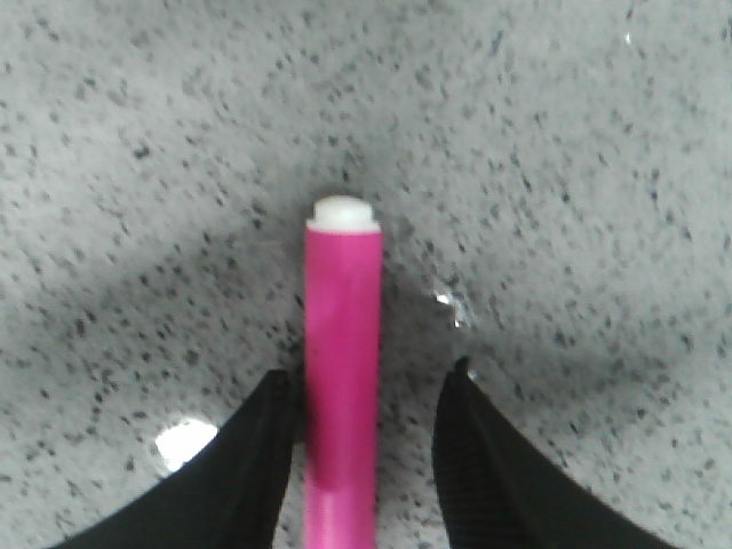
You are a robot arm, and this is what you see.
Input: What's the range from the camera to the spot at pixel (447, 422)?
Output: Looks like 0.101 m.
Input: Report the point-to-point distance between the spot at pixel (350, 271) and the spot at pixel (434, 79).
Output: About 0.047 m apart.
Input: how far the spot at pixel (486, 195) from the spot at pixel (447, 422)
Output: Around 0.050 m.
